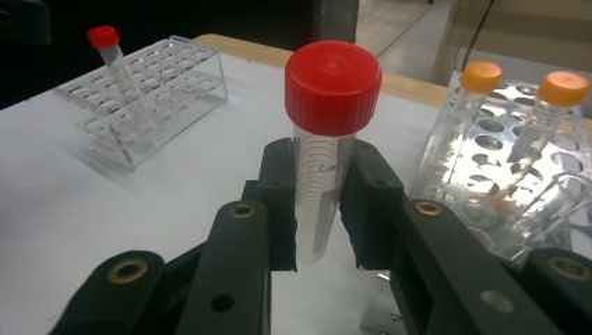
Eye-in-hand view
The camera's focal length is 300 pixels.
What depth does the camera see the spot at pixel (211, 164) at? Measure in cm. 31.7 centimetres
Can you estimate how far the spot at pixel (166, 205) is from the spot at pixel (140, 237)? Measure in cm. 3.6 centimetres
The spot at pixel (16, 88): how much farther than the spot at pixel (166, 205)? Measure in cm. 31.3 centimetres
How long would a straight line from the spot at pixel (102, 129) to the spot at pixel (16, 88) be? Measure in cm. 48.8 centimetres
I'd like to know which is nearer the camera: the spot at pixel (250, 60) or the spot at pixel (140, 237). the spot at pixel (140, 237)
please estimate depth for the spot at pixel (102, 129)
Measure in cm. 28.7 centimetres
